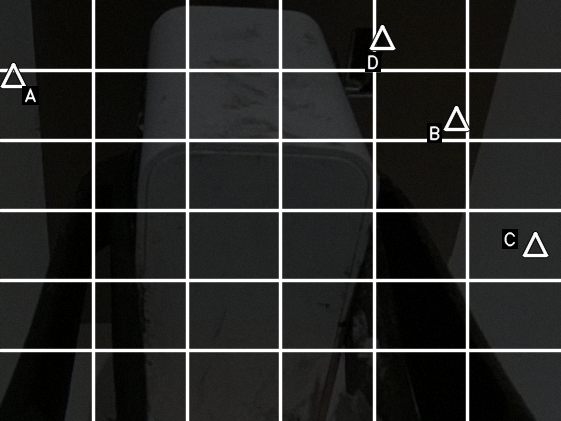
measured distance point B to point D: 2.5 centimetres.
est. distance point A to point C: 13.7 centimetres.
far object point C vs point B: Point C.
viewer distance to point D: 16.2 centimetres.
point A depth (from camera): 16.1 centimetres.
